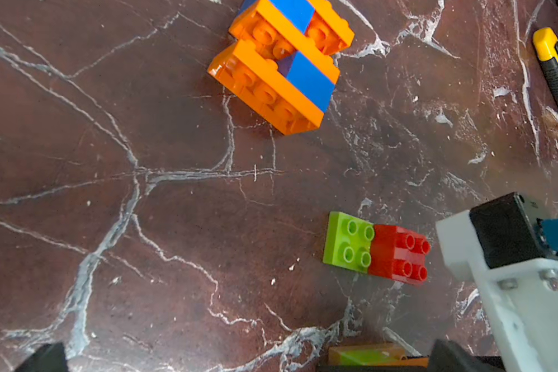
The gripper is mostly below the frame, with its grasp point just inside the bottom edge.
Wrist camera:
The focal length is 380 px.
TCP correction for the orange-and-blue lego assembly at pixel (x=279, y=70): right 1.9 centimetres, up 2.8 centimetres
